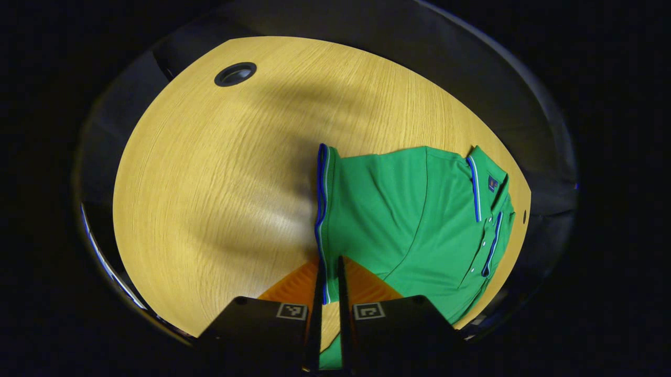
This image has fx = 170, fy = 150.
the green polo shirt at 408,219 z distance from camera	154 millimetres
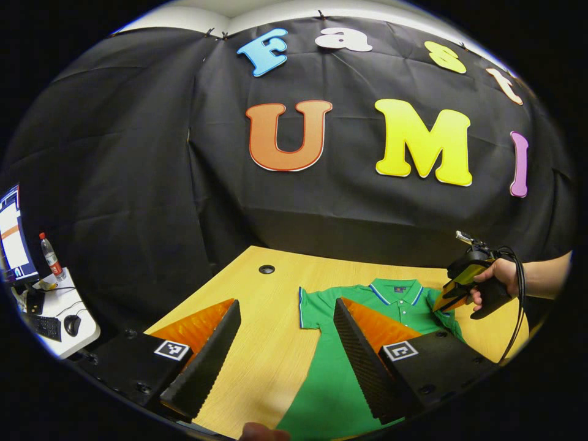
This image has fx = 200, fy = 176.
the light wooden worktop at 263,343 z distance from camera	317 millimetres
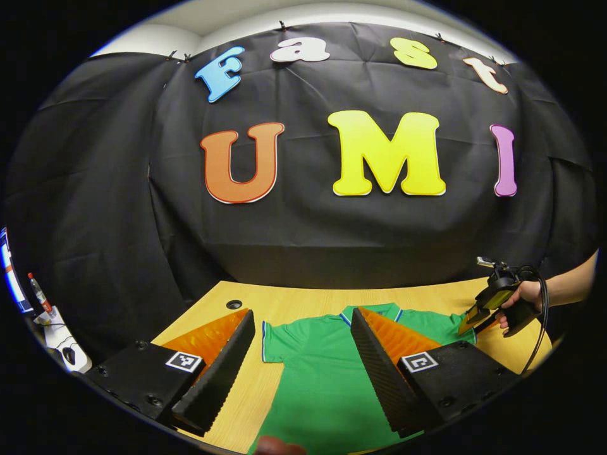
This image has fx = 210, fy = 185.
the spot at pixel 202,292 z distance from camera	766 millimetres
